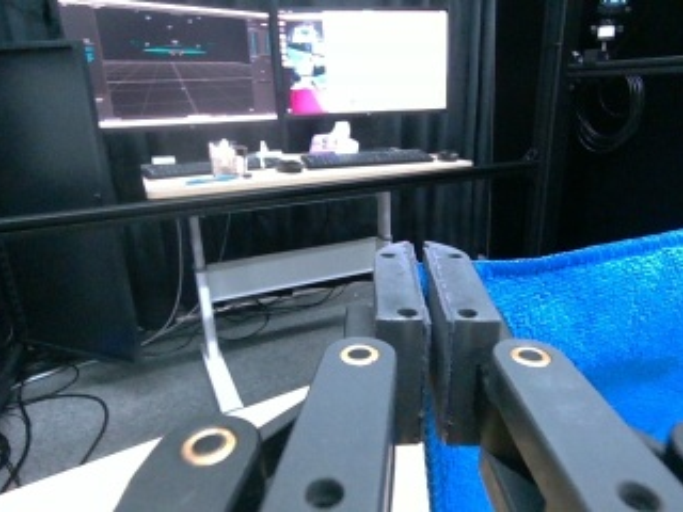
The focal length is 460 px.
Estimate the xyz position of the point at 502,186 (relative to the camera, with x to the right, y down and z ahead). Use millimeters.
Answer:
(532, -228, 1493)

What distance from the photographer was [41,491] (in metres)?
0.441

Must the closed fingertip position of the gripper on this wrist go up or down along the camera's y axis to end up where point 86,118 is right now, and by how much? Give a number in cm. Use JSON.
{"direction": "up", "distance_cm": 38.6}

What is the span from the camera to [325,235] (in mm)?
2268

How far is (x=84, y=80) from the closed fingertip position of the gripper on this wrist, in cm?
144.4

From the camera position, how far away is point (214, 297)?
5.647ft

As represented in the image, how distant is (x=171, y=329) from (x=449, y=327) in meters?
2.082

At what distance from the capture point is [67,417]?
5.032 ft

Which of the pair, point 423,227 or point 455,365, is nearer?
point 455,365

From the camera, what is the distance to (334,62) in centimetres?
165.4

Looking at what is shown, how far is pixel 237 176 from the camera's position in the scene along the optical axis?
4.303 feet

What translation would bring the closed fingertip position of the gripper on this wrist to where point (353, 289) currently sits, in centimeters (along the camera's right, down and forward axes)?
(4.8, 16.2, 227.1)

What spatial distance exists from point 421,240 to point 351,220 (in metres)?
0.456

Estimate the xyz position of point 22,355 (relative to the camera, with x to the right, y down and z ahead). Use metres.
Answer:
(-1.158, 0.362, 1.755)

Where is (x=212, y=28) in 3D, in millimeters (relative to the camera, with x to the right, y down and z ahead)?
(-405, -718, 1487)

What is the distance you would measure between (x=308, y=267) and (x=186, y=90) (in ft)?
2.486

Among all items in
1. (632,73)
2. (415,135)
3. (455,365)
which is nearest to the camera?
(455,365)

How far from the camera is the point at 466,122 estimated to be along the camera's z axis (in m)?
2.431

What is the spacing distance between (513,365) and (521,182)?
1563 millimetres

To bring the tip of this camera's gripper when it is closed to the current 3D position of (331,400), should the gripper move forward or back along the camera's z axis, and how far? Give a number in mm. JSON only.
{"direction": "back", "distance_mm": 51}

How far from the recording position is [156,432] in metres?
1.452

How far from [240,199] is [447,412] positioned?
3.424 feet

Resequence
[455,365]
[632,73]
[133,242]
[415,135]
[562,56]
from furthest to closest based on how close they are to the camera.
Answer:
[415,135]
[133,242]
[562,56]
[632,73]
[455,365]

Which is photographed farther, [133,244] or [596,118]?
[133,244]

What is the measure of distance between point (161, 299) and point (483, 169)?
1405 millimetres

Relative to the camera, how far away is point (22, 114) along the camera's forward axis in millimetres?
1426

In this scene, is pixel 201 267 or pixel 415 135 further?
pixel 415 135
